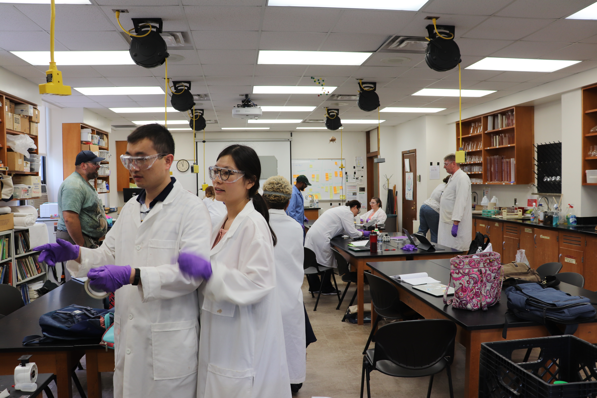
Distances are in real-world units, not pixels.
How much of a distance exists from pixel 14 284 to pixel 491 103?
27.0 ft

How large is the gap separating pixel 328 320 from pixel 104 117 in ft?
23.5

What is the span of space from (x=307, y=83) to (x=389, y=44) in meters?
1.84

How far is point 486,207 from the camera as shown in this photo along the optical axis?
798 cm

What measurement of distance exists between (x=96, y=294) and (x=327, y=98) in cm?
609

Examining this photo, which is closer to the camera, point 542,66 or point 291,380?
point 291,380

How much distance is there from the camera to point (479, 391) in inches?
49.8

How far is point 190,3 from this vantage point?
10.6 feet

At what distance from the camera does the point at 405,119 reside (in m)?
9.62

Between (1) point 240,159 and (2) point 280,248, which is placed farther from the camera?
(2) point 280,248

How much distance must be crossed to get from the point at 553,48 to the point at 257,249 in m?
4.80

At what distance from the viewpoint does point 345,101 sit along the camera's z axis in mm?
7266

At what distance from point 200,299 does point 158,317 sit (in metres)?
0.17

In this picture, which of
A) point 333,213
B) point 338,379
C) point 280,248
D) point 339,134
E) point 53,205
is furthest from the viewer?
point 339,134

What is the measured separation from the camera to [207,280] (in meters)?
1.40

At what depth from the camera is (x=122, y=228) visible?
5.38ft

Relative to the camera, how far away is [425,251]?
417 centimetres

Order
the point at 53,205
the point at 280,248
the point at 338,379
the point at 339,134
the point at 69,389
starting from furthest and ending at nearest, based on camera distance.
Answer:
the point at 339,134 > the point at 53,205 > the point at 338,379 > the point at 280,248 > the point at 69,389

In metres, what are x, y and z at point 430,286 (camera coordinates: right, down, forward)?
(0.95, 0.63, 2.75)

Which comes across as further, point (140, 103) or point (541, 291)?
point (140, 103)

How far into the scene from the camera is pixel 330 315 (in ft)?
14.8

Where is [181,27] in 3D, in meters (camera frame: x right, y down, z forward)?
(-1.15, -1.69, 3.75)

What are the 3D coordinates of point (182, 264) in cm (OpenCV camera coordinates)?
(-42, 24, 137)
